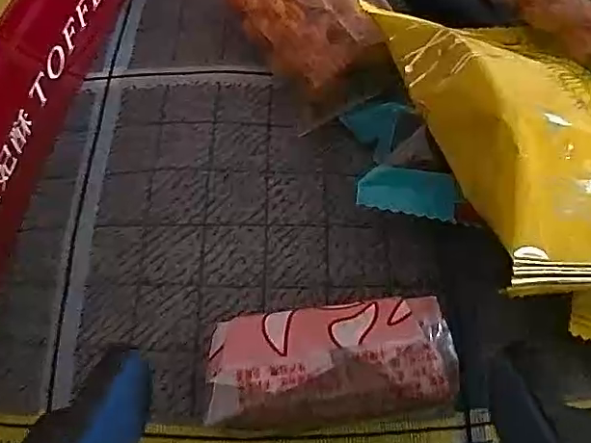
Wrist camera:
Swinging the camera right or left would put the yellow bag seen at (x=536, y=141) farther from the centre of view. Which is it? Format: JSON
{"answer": "left"}
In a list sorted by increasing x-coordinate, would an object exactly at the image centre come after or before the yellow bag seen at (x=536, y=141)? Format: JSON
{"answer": "before"}
